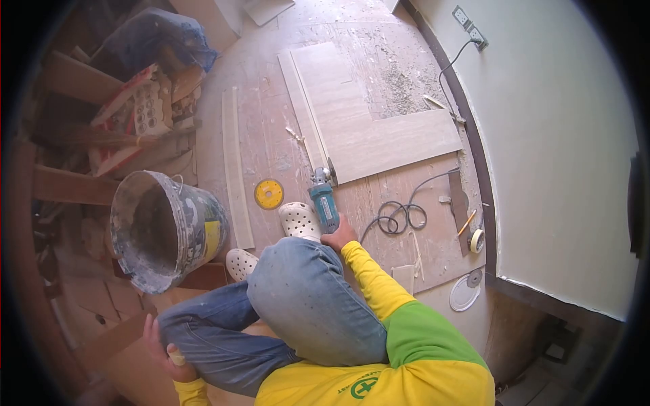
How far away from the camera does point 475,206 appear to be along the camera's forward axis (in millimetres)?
707

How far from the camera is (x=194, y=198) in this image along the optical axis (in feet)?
1.583

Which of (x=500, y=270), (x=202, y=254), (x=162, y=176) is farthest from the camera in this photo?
(x=500, y=270)

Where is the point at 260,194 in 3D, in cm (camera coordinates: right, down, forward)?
(-22.1, -3.5, 68.3)

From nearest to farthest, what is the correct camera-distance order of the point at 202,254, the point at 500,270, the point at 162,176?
the point at 162,176 → the point at 202,254 → the point at 500,270

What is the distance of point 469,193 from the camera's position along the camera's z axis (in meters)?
0.708

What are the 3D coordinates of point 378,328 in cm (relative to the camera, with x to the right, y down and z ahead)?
(8.8, 20.8, 29.9)

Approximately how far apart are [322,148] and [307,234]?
288 millimetres

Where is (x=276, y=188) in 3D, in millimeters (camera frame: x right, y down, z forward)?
(-167, -55, 687)

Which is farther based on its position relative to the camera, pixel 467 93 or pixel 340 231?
pixel 467 93

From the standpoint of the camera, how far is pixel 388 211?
2.281ft

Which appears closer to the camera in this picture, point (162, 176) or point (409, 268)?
point (162, 176)

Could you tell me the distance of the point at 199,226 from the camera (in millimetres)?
459

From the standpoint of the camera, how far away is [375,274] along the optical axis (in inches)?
18.48

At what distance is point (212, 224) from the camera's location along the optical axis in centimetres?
53.2

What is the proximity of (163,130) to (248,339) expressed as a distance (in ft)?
2.354

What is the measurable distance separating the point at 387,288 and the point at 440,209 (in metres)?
0.437

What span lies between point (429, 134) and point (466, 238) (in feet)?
1.449

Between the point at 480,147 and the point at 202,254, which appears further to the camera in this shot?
the point at 480,147

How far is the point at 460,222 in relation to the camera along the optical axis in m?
0.706

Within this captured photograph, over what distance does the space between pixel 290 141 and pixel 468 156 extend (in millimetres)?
718

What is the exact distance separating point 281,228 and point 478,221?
2.585 ft

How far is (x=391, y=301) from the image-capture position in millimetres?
395
